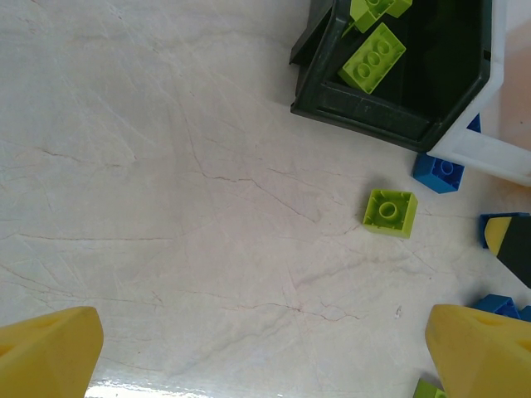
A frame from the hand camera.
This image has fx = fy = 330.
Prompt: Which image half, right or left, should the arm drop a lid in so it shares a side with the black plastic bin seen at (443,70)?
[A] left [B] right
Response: B

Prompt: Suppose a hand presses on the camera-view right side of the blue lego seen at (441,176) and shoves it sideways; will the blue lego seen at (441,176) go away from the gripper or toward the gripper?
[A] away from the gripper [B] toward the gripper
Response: B

